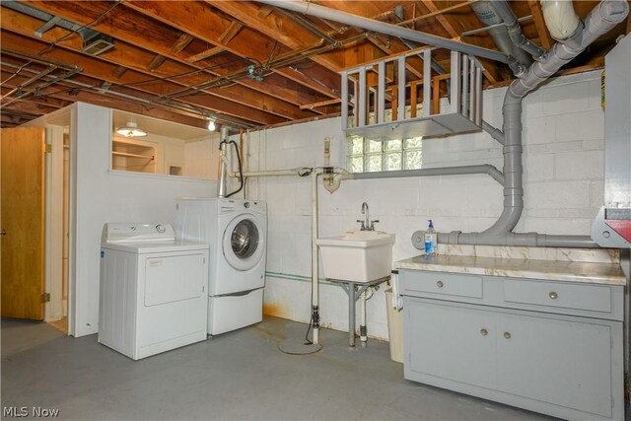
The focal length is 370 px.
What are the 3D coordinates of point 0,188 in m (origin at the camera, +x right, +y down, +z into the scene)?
(-3.54, -0.24, 4.17)

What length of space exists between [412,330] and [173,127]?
3.72 meters

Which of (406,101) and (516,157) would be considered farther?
(406,101)

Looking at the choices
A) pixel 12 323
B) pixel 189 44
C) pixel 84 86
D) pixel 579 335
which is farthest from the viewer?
pixel 12 323

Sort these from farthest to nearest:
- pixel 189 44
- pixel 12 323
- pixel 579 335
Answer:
1. pixel 12 323
2. pixel 189 44
3. pixel 579 335

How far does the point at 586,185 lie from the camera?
2.68m

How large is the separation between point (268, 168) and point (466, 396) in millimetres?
3175

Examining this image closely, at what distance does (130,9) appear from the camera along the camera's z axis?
2385 mm

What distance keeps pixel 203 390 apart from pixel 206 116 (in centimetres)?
285

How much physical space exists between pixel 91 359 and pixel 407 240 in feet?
9.57

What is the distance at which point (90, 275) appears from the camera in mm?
3666

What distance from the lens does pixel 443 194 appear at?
3287 mm

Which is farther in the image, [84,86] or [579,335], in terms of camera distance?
[84,86]

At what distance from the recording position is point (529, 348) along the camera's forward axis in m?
2.25

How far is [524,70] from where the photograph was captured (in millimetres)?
2459

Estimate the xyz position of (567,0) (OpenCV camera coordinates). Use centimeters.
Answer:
(109, -91, 161)

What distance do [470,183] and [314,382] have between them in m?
2.03

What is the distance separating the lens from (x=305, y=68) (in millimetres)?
3049

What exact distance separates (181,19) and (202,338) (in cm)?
274

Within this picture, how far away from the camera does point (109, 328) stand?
131 inches

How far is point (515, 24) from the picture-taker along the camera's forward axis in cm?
195

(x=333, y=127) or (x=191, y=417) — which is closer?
(x=191, y=417)

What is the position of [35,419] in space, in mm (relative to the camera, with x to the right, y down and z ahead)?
(-1654, 1237, 2199)
